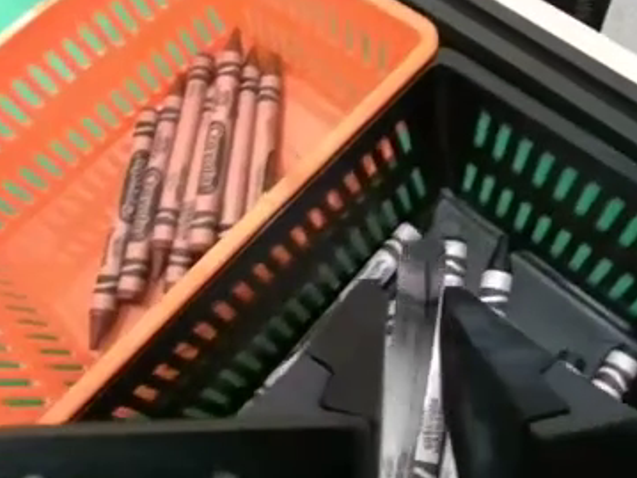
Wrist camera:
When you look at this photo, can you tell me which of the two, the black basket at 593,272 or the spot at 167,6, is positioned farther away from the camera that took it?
The spot at 167,6 is deeper.

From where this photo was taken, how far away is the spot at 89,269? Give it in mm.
Roughly 216 millimeters.

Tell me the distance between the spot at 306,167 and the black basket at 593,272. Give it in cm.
That's roughly 9.1 centimeters.

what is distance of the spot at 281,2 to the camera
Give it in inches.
About 7.9 inches from the camera.

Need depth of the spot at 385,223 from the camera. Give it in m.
About 0.185 meters from the camera.

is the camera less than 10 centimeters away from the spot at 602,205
nope

